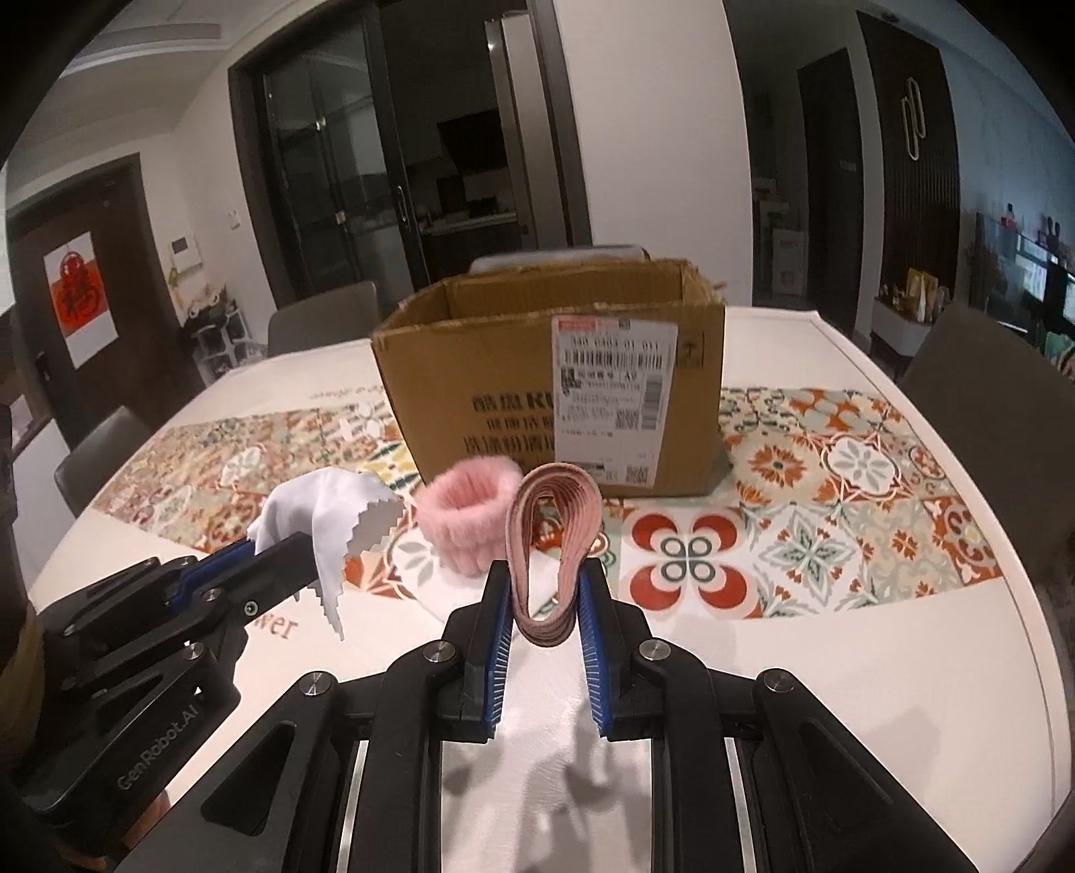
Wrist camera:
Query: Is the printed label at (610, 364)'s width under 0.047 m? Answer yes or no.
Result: No.
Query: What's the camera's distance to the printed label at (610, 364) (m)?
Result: Approximately 0.241 m.
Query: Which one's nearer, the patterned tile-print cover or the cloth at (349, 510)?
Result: The cloth.
